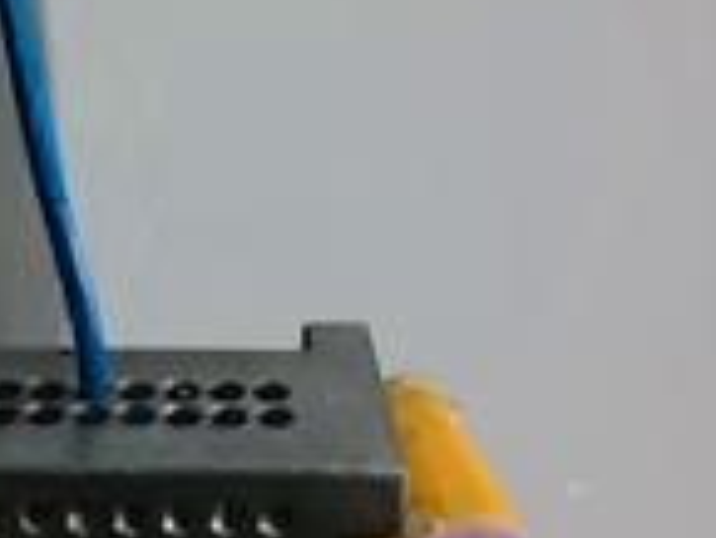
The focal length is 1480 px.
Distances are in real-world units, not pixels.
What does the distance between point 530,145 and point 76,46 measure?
114 mm

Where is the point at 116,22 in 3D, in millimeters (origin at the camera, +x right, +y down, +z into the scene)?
(-55, -57, 335)

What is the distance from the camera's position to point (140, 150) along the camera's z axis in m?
0.337

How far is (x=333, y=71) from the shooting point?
1.157ft

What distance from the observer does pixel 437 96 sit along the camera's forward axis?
0.362m

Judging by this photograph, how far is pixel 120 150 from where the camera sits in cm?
33.6

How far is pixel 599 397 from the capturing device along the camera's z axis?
378 mm

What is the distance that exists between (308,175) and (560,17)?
75 millimetres

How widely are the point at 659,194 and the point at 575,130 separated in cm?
2.7

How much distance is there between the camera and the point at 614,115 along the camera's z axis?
0.378 m

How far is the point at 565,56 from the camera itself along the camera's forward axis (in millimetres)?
373

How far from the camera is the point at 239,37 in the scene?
0.345m

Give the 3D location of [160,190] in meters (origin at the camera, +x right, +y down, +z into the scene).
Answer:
(-0.045, -0.018, 0.339)

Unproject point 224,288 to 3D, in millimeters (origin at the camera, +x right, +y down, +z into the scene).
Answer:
(-31, 5, 345)

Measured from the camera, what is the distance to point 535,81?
1.216ft

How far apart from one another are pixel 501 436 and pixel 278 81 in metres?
0.101
